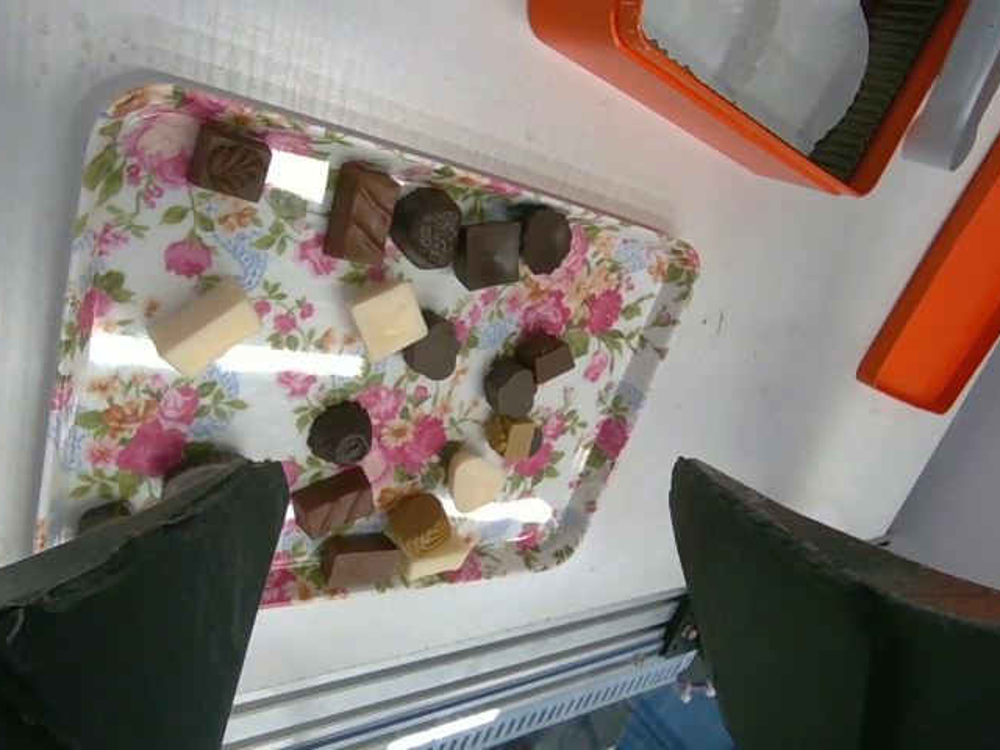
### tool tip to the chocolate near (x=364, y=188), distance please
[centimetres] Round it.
That's about 14 cm.

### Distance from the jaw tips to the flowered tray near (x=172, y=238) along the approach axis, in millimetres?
108 mm in the pointing direction.

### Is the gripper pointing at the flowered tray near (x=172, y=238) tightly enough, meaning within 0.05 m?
no

